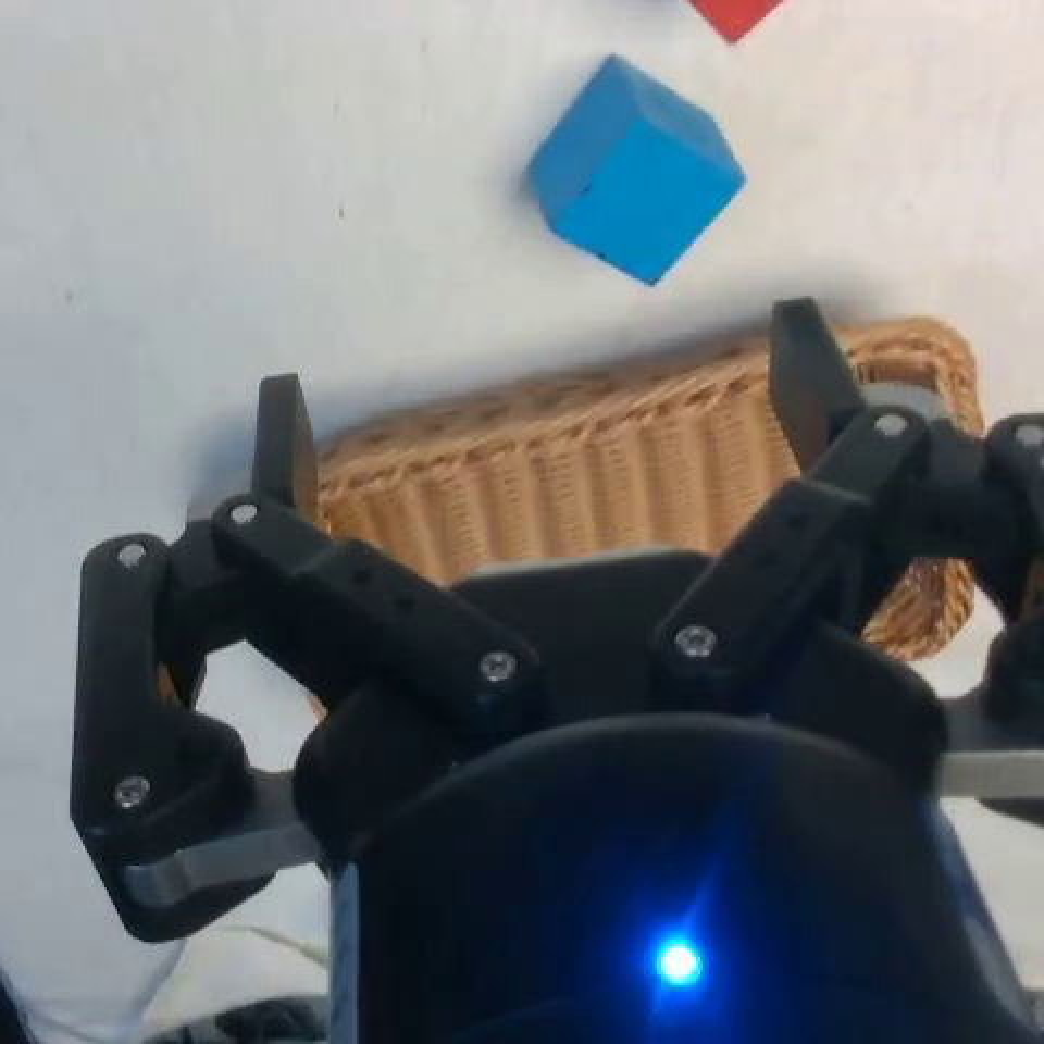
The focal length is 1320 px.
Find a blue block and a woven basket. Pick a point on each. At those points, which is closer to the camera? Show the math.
Blue block: at (636, 168), depth: about 44.9 cm
Woven basket: at (568, 466), depth: about 58.8 cm
Depths: 44.9 < 58.8
Answer: blue block
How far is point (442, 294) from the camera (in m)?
0.538
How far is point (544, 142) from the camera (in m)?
0.493
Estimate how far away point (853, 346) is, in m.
0.495
